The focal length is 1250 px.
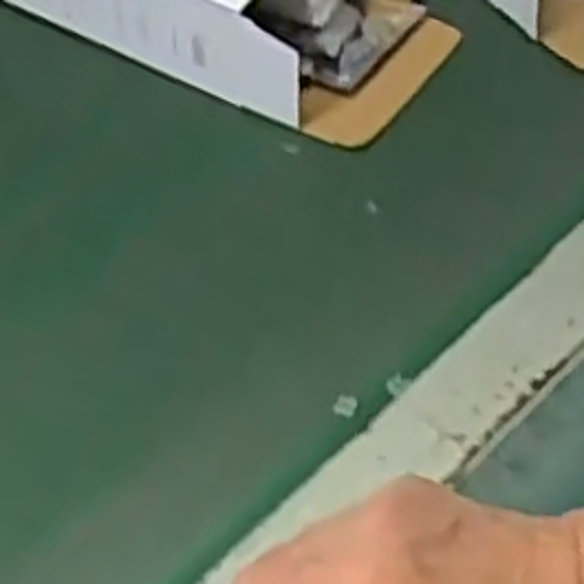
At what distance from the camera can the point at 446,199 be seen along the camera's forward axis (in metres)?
0.546

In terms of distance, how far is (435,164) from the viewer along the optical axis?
0.553 meters

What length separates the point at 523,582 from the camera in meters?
0.369

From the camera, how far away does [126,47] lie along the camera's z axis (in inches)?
24.23

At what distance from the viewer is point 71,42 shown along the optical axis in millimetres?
633

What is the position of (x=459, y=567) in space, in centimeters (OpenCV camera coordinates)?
(5.0, 8.2, 36.7)

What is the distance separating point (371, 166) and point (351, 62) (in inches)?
2.28

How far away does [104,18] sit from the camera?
61.4 centimetres

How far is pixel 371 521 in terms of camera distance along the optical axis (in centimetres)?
37.6

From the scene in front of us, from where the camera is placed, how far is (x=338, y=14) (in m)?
0.606

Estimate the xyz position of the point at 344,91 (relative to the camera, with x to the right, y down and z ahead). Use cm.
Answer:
(2.5, -9.2, 58.0)

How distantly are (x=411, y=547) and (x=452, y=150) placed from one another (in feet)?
0.777

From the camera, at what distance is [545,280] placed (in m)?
0.490

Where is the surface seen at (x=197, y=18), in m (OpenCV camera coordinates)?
(-0.041, -0.122, 0.578)
